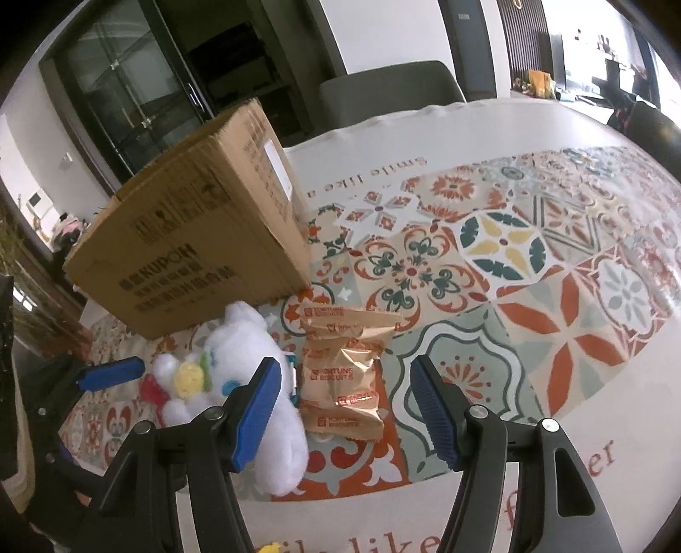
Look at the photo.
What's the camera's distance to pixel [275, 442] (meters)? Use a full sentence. Pixel [275, 442] appears at a camera distance of 0.121 meters.
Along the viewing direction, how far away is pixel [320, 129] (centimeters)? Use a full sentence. The range from the camera to pixel [320, 129] is 136.4 centimeters.
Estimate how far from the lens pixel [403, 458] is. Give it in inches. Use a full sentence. Pixel [403, 458] lies at roughly 5.2 inches from the camera.
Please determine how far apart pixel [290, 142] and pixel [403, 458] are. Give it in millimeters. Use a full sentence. The segment joining pixel [290, 142] and pixel [403, 458] has a length of 2849 millimeters.
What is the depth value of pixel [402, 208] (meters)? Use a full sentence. The z-distance from the camera to pixel [402, 208] is 0.263 meters.
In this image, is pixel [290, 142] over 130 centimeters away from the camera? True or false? true
